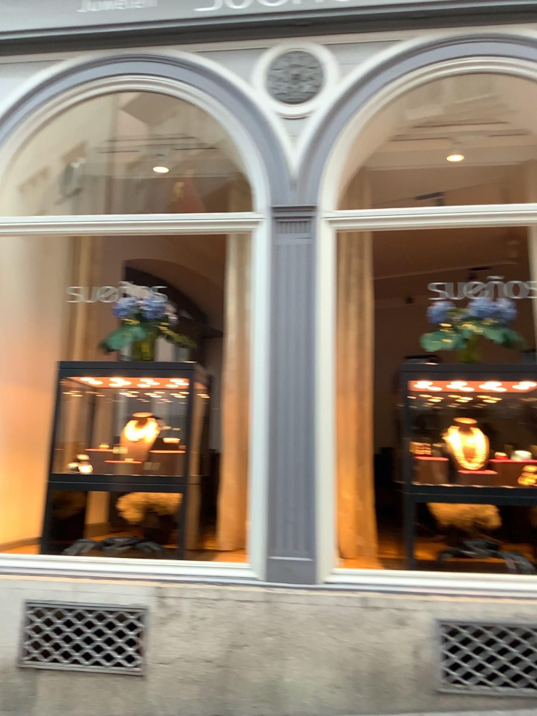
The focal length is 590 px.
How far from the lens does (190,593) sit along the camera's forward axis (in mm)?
3109

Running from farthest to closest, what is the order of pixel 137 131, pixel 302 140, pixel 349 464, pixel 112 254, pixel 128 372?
pixel 112 254
pixel 137 131
pixel 128 372
pixel 302 140
pixel 349 464

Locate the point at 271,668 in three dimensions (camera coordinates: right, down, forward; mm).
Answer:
(19, 1595, 2969)

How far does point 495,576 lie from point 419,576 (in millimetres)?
390

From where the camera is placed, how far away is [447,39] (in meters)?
3.59

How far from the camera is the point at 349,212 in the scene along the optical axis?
11.3 feet

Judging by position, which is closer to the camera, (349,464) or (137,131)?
(349,464)

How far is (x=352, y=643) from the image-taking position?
295cm

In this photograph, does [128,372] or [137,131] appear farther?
[137,131]

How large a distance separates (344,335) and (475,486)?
119cm

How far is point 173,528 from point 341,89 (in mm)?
3154

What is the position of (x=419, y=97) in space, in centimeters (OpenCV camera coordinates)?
(92, -152, 358)

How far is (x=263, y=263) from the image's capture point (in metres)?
3.42

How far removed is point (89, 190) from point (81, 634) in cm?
303

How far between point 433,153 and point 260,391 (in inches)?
91.0

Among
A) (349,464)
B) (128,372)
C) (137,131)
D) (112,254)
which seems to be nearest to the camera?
(349,464)

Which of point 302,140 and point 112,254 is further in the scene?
point 112,254

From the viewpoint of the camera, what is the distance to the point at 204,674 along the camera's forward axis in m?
3.00

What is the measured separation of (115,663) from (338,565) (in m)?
1.26

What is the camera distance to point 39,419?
4.43 meters

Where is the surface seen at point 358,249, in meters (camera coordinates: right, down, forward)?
(0.53, -0.59, 3.45)

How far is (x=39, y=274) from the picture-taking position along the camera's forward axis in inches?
177

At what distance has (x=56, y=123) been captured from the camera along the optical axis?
385 centimetres
